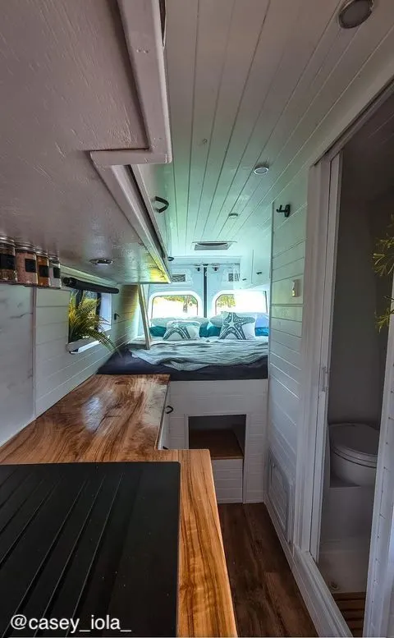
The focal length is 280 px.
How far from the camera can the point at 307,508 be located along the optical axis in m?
1.51

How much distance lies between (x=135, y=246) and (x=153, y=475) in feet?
2.59

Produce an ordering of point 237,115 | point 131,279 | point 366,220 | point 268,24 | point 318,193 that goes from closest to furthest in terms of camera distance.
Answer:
point 268,24 < point 237,115 < point 318,193 < point 366,220 < point 131,279

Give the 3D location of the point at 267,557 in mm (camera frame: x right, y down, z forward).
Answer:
(434, 1470, 1732)

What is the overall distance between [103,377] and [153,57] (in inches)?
80.8

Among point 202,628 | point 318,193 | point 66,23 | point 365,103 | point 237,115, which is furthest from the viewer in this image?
point 318,193

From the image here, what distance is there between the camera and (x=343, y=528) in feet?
5.68

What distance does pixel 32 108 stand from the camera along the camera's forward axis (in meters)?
0.33

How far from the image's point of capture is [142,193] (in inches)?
25.8

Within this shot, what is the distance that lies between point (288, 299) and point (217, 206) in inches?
39.5

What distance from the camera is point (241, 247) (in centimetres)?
378

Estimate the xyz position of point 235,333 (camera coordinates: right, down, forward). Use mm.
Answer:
(534, 202, 3838)

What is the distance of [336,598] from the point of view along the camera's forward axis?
142 centimetres

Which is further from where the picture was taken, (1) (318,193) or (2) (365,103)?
(1) (318,193)

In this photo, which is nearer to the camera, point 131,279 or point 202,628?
point 202,628

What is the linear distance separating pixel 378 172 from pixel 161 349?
7.45 ft

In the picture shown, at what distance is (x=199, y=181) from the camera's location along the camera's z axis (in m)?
1.77

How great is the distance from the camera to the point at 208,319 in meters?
4.53

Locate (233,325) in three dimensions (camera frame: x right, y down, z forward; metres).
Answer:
(0.51, 0.09, 3.91)

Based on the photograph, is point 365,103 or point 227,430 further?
point 227,430

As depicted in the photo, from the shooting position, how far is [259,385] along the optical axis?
2191mm

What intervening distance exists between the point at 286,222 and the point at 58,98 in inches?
65.9

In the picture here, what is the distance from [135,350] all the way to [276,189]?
1.93m
